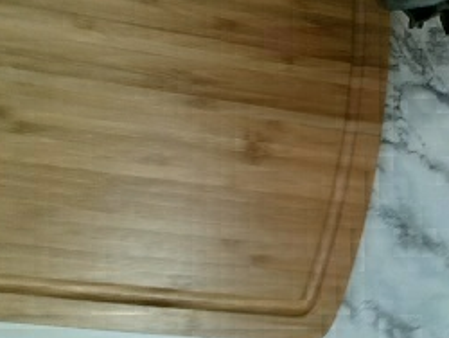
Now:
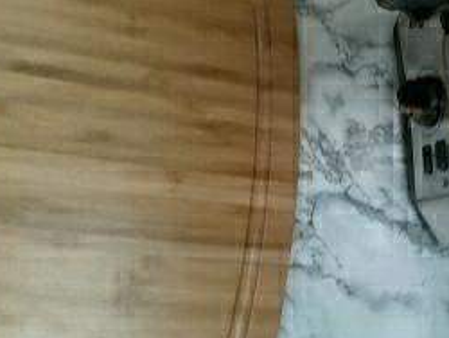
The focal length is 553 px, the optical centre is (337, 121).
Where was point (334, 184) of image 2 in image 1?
[418, 76]
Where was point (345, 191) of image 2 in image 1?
[428, 82]
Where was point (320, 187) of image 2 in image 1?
[406, 78]
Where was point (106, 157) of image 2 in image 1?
[235, 41]
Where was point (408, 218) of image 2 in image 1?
out of view
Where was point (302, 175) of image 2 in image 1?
[391, 67]
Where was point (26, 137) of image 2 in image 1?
[174, 23]
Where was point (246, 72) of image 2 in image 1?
out of view
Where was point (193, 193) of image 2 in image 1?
[302, 73]
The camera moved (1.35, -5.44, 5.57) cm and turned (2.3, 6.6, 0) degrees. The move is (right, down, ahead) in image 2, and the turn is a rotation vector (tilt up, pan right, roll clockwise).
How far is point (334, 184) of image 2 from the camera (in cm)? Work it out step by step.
Same point in image 1: (418, 76)
Lens distortion: small
Corrected for the turn = (418, 76) rotated by (-2.3, -6.6, 0) degrees = (354, 99)
Parallax in y = 99 - 184 = -85 px
Pixels from centre = 99 - 121 = -22 px
Depth = (focal length * move down - pixels from centre * move ahead) / parallax = (553 * (-5.44) - (-22) * 5.57) / (-85) = (-3008.32 - (-122.54)) / (-85) = -2885.78 / (-85) = 34.0 cm
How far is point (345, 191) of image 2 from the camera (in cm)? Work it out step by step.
Same point in image 1: (428, 82)
Lens distortion: small
Corrected for the turn = (428, 82) rotated by (-2.3, -6.6, 0) degrees = (363, 105)
Parallax in y = 105 - 191 = -86 px
Pixels from centre = 105 - 121 = -16 px
Depth = (focal length * move down - pixels from centre * move ahead) / parallax = (553 * (-5.44) - (-16) * 5.57) / (-86) = (-3008.32 - (-89.12)) / (-86) = -2919.2 / (-86) = 33.9 cm
